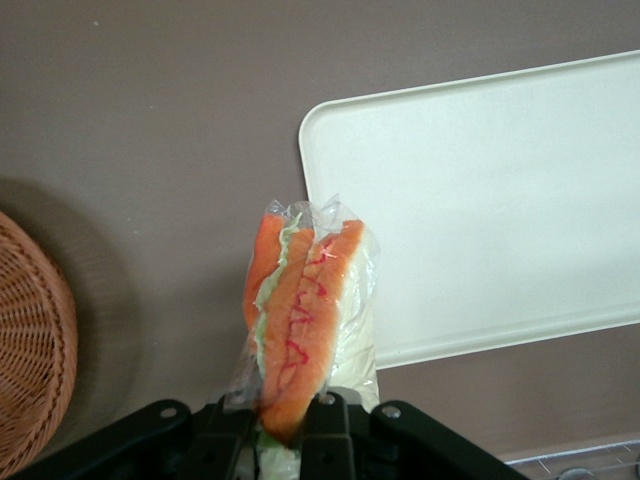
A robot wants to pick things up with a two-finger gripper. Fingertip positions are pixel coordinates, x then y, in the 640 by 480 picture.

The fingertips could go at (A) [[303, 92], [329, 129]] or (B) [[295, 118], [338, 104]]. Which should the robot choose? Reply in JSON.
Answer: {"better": "A", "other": "finger_hits_object"}

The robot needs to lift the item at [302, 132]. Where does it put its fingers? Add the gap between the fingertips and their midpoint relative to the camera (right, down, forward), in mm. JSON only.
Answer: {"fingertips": [[305, 100], [330, 122]], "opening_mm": 31, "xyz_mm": [-5, -127, 369]}

